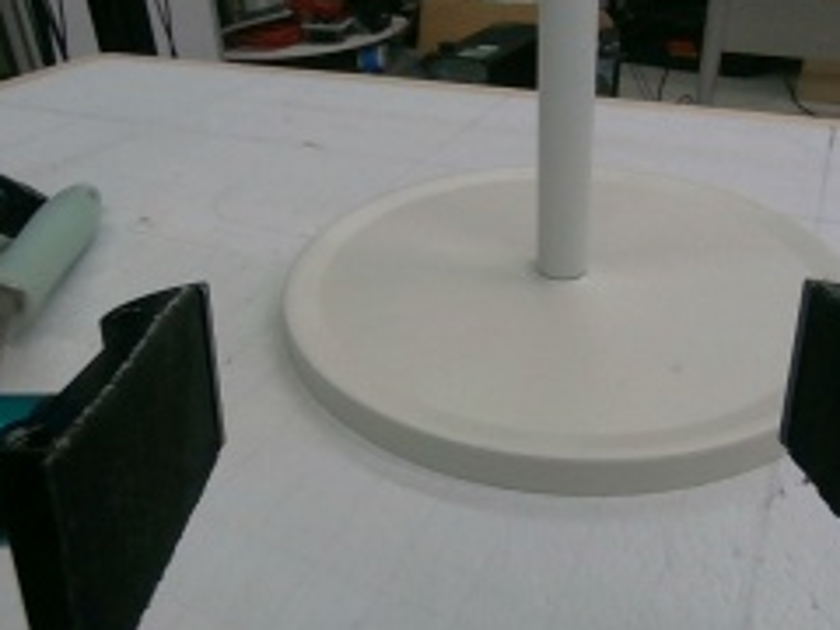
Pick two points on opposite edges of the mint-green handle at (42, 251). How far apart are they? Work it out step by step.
Actual size ≈ 2.3 cm
Edge pixels: (22, 235), (68, 272)
Size in the image = √((68 − 22)² + (272 − 235)²) = 59 px
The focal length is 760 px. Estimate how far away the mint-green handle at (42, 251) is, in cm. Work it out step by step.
Depth = focal length × actual size ÷ size in the image = 760 × 2.3 ÷ 59 = 29.6 cm
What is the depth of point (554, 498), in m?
0.20
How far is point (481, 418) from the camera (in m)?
0.22
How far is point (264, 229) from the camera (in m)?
0.36
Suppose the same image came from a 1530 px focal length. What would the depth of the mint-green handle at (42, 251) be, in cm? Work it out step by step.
Depth = focal length × actual size ÷ size in the image = 1530 × 2.3 ÷ 59 = 59.6 cm
